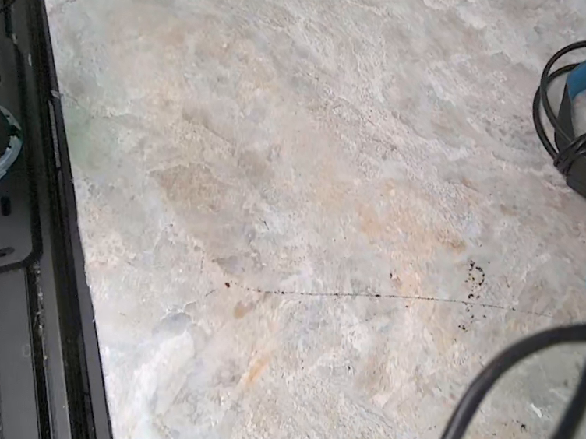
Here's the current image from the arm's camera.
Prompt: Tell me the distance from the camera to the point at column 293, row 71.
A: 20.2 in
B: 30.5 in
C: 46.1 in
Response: A

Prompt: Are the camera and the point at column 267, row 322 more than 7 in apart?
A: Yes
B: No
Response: A

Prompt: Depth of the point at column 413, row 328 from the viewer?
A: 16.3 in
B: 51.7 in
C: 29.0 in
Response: A

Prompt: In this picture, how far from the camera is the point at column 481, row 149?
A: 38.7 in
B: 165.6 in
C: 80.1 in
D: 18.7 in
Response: D

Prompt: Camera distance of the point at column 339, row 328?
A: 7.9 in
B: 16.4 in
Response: B

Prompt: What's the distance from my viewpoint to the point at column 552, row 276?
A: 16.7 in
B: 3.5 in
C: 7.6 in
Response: A

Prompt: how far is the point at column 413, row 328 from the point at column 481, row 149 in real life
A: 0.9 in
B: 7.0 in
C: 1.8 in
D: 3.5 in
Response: B

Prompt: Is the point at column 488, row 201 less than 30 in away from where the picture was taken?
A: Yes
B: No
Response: A

